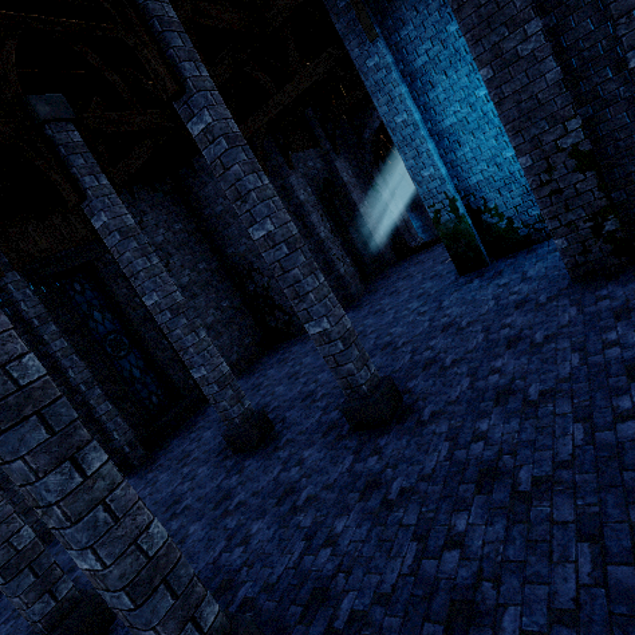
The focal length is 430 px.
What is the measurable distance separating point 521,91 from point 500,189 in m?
4.14

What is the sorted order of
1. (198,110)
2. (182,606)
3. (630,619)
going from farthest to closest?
(198,110), (182,606), (630,619)

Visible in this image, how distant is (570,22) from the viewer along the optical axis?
21.3 feet

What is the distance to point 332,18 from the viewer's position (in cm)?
1043

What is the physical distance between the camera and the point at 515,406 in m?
5.33

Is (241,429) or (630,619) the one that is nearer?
(630,619)

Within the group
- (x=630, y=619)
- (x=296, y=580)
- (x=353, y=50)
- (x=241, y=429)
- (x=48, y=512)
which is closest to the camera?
(x=630, y=619)

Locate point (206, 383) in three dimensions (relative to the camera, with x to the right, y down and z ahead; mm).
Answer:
(-2118, 1270, 8241)

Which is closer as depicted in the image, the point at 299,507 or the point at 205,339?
the point at 299,507

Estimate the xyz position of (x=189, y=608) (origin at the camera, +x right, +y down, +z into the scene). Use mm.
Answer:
(-1035, 2357, 3491)

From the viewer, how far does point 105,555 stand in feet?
10.4

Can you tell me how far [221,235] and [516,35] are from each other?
36.3 ft

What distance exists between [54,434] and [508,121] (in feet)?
24.7

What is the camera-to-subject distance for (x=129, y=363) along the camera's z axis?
1250cm

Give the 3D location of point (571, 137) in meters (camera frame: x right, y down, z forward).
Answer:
(3.99, -2.84, 6.70)

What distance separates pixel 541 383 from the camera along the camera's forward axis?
5460mm

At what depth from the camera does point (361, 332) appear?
39.0 feet

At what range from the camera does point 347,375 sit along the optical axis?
258 inches

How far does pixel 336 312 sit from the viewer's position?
6.45 meters

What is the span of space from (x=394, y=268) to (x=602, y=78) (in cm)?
1157

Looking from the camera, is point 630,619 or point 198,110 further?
point 198,110

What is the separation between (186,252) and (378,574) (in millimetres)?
12716

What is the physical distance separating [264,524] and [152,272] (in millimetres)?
4740
